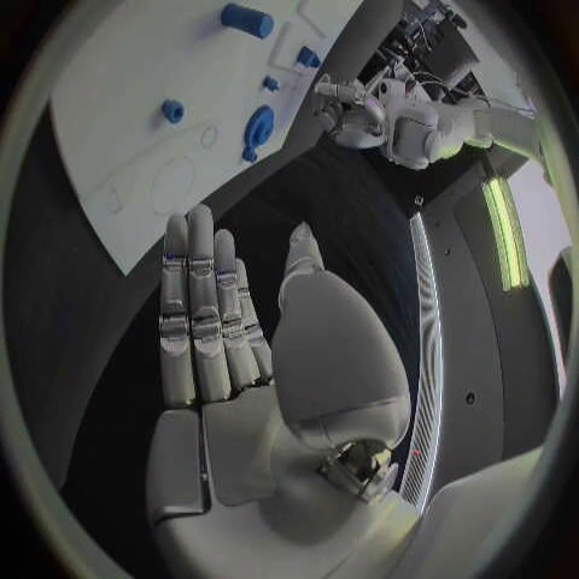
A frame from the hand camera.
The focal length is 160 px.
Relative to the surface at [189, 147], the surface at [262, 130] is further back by 2.9 in.
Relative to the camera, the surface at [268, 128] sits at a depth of 8.3 in.
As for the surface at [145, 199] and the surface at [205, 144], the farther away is the surface at [205, 144].
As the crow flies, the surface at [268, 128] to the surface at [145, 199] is 7.8 in.
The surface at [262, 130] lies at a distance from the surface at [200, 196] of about 4.9 in.
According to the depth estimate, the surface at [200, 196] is 8.2 in from the camera.
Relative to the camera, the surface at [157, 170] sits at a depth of 4.4 in.
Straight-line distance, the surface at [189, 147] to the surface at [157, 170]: 1.6 in.
